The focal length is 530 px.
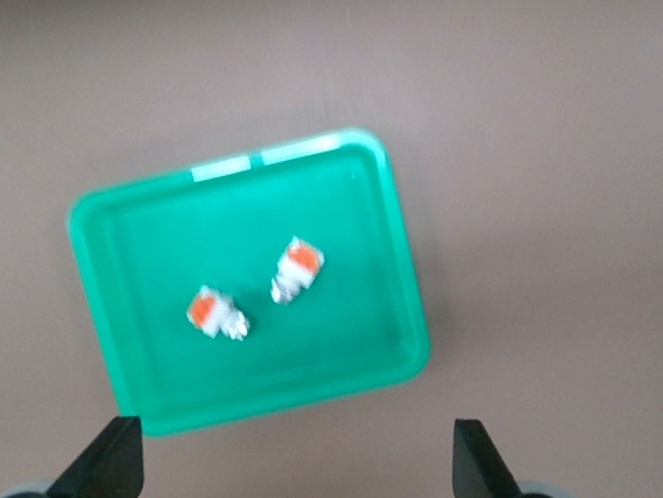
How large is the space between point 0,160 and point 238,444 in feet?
1.305

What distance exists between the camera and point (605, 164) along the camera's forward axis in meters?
0.555

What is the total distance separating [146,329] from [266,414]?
0.526 ft

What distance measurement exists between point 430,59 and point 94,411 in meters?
0.525

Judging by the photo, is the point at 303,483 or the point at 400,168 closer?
the point at 400,168

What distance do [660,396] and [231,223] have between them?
50.9 centimetres

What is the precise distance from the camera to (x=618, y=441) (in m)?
0.591

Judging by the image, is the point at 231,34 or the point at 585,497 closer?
the point at 231,34

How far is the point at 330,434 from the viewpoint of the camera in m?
0.590

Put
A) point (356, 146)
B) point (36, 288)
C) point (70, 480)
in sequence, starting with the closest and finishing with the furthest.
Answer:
point (70, 480), point (356, 146), point (36, 288)

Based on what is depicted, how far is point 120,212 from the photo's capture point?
556 millimetres

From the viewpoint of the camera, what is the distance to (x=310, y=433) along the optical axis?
0.590 meters

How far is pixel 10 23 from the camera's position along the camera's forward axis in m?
0.536

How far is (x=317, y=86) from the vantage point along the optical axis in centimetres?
54.5

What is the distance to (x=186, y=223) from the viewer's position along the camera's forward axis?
562mm

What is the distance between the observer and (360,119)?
0.549 m

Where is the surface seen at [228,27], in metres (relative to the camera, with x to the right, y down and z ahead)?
(-0.107, -0.229, 0.537)

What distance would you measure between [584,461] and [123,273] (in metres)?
0.549

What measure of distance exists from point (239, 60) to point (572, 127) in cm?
35.6

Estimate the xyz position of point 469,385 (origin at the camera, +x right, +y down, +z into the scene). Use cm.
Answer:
(15.2, 14.9, 58.3)

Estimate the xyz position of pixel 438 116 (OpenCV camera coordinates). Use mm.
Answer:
(112, -139, 549)

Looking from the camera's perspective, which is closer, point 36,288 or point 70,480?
point 70,480

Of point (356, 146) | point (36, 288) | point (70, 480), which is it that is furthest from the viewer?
point (36, 288)
